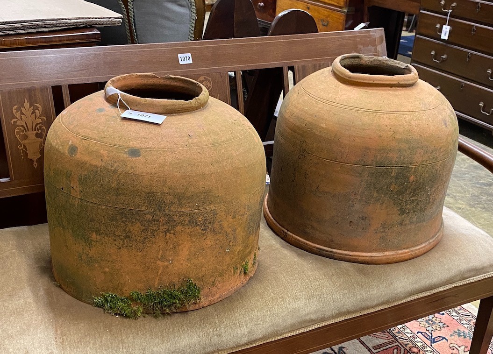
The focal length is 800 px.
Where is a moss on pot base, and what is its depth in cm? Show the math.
Location: (150, 300)
Edges: (93, 306), (199, 294)
Span in pixels = sqrt((199 - 93)^2 + (306 - 294)^2) = 107 px
True span: about 18.9 cm
Distance from the camera = focal length * true span / span in pixels = 800 * 18.9 / 107 = 141.3 cm
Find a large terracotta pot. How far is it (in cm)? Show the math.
Location: (153, 192)
Edges: (46, 188), (263, 194)
Span in pixels = sqrt((263 - 46)^2 + (194 - 188)^2) = 217 px
True span: about 37.7 cm
Distance from the camera = focal length * true span / span in pixels = 800 * 37.7 / 217 = 139.0 cm
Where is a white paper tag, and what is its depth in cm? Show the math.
Location: (144, 116)
Edges: (122, 113), (164, 119)
Span in pixels = sqrt((164 - 122)^2 + (119 - 113)^2) = 42 px
True span: about 7.4 cm
Distance from the camera = focal length * true span / span in pixels = 800 * 7.4 / 42 = 141.0 cm
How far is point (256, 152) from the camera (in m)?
1.441
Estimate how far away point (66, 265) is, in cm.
144.2
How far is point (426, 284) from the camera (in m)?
1.622
